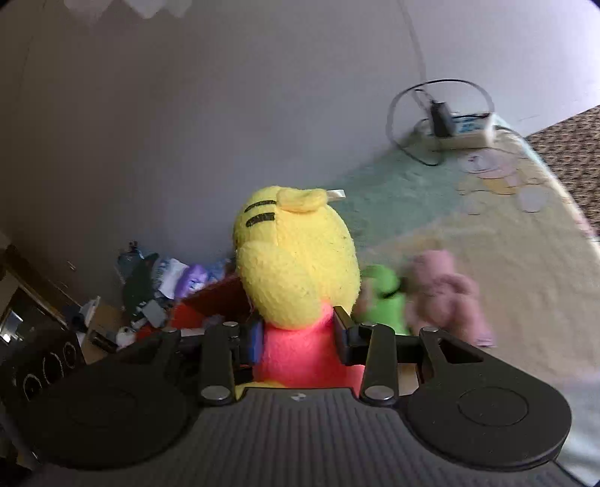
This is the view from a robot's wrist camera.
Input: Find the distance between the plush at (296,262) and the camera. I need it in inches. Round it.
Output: approx. 5 in
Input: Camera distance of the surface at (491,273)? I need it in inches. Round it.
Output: approx. 11 in
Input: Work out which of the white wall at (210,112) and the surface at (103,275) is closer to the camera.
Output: the white wall at (210,112)
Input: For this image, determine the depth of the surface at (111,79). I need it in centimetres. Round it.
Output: approx. 54 cm
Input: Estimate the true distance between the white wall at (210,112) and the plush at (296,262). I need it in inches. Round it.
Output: approx. 26 in
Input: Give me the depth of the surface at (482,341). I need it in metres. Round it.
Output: approx. 0.24 m
